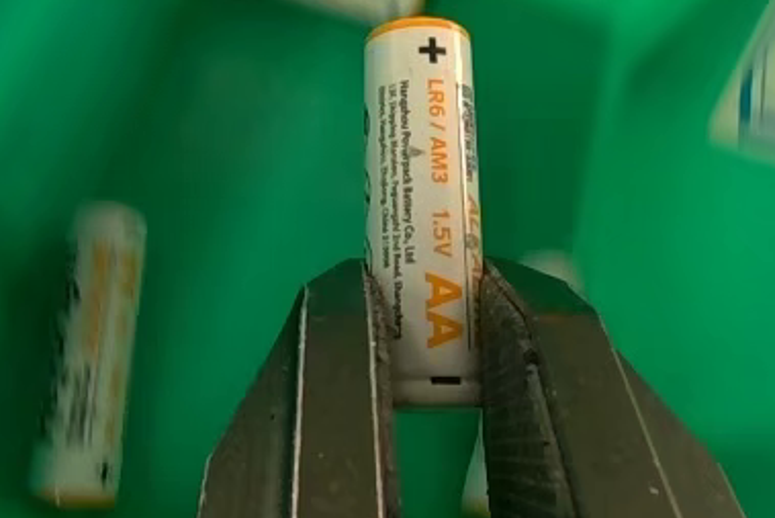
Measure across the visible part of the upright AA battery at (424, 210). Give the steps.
True size ≈ 1.3 cm
Opposite edges: (366, 211), (478, 210)
Size in pixels = √((478 - 366)² + (211 - 210)²) = 112 px
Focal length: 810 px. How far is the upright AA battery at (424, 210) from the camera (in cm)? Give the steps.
Distance = focal length × true size / size in pixels = 810 × 1.3 / 112 = 9.4 cm
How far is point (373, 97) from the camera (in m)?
0.105
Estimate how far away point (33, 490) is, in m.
0.158
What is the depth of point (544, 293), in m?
0.081
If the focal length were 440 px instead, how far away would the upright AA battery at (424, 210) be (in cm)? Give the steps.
Distance = focal length × true size / size in pixels = 440 × 1.3 / 112 = 5.1 cm
